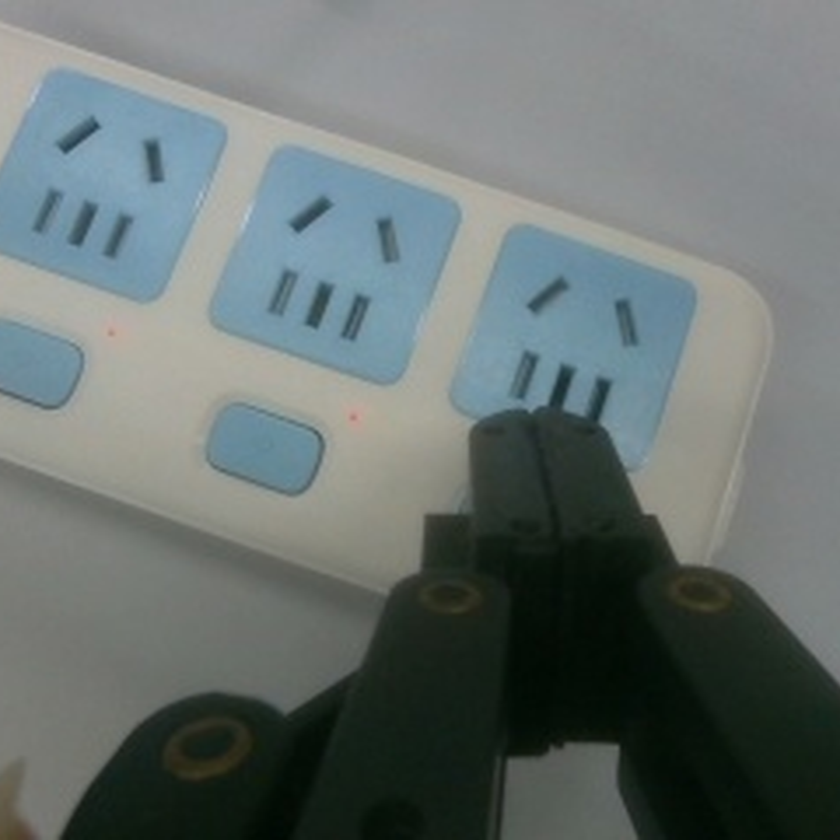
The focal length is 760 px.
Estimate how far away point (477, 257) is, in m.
0.127
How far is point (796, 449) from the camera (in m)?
0.155
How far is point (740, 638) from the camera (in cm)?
6.4
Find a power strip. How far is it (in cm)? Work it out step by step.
Position in the image: (92, 271)
Edges: (190, 523), (323, 135)
Apparent size = √((323 - 190)² + (523 - 135)²) = 410 px
Physical size ≈ 6.8 cm
Distance from the camera = focal length × physical size / apparent size = 760 × 6.8 / 410 = 12.6 cm
